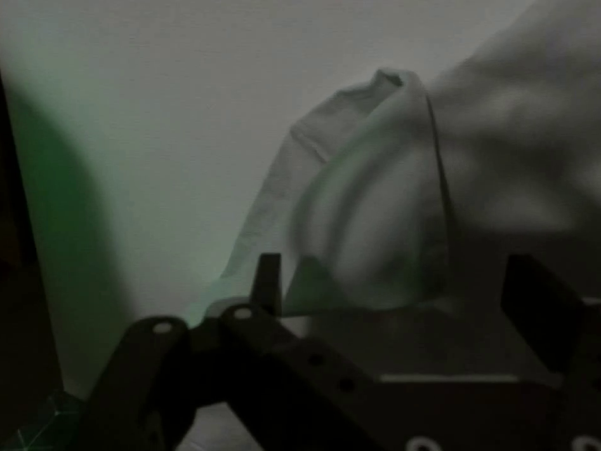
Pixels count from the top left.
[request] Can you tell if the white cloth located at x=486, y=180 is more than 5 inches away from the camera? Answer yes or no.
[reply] yes
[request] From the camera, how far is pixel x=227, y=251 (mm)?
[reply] 298 millimeters
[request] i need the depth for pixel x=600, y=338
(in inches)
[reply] 4.0 inches
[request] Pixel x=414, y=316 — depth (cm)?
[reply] 25.9 centimeters
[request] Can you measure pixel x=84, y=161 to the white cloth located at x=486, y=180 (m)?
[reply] 0.240 meters
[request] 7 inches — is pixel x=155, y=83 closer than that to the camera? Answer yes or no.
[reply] no
